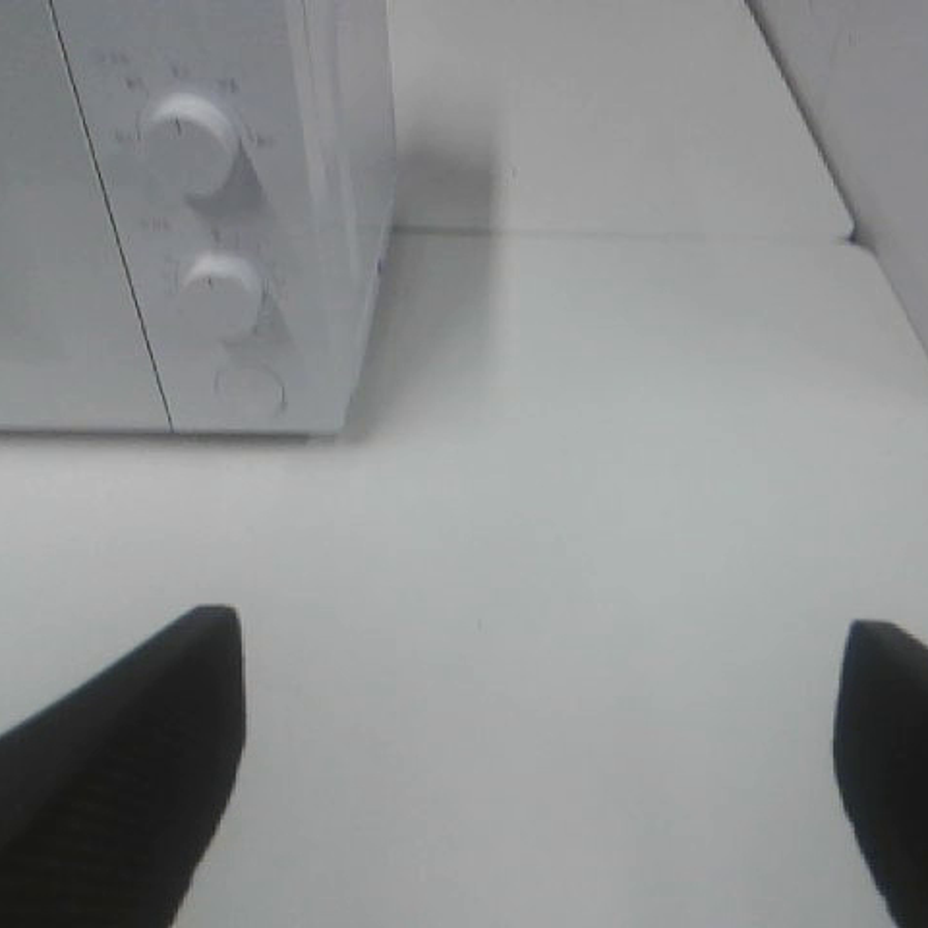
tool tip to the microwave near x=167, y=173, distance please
Measured from the fingertips, the microwave is 36.7 cm away.
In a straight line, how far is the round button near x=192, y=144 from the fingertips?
The separation between the fingertips and the round button near x=192, y=144 measures 35.9 cm.
